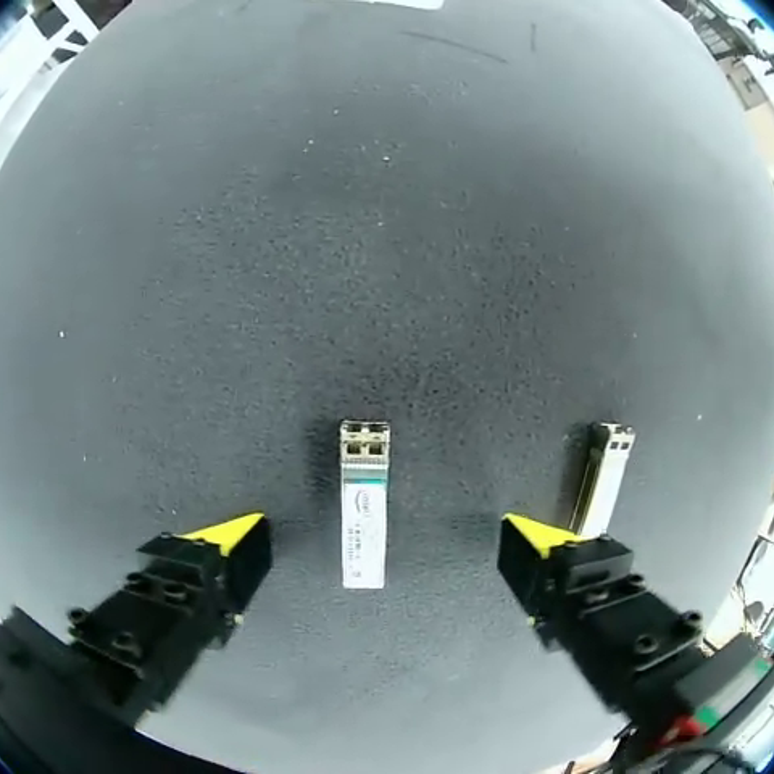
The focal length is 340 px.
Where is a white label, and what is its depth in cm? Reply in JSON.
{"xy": [362, 499], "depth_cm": 9.8}
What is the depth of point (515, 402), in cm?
10.7
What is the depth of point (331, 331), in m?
0.102
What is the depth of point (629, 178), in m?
0.103
